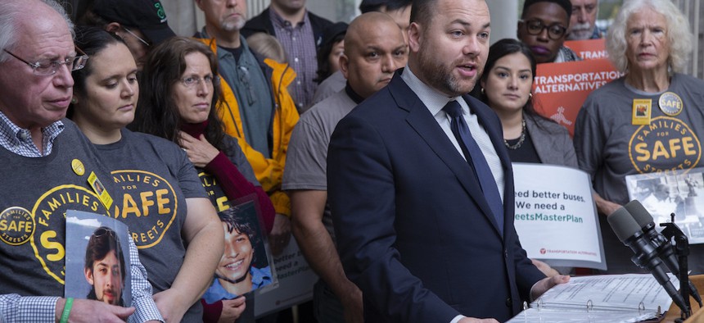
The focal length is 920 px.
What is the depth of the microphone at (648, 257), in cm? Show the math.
Opposite edges: (611, 212), (699, 304)
True size across the line of sight ≈ 37.8 cm
Size in the image = √((699 - 611)² + (304 - 212)²) = 127 px
Distance from the camera = focal length · true size / size in the image = 920 · 37.8 / 127 = 273.8 cm
